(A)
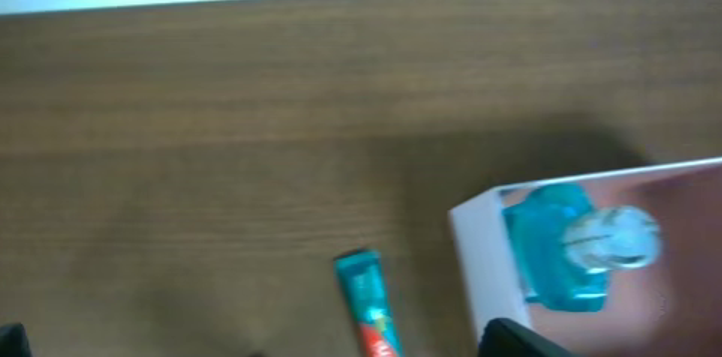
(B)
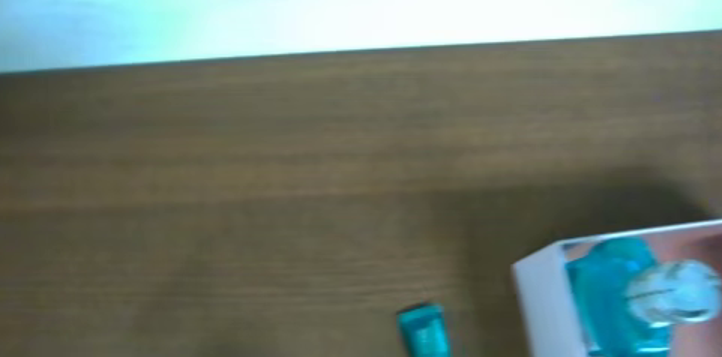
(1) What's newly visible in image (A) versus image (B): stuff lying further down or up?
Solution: Down.
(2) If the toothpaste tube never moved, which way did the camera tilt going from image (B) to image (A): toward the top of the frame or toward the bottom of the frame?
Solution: Toward the bottom of the frame.
